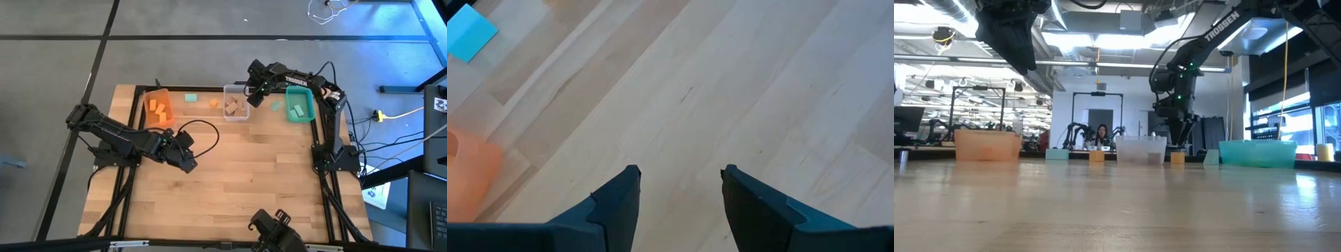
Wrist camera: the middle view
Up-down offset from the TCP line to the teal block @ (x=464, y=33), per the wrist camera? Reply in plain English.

A correction of 3.0 inches up.

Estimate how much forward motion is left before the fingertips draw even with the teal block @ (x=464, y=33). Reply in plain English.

It's 8.7 inches.

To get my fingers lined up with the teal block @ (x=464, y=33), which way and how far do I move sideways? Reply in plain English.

9.6 inches to the left, roughly.

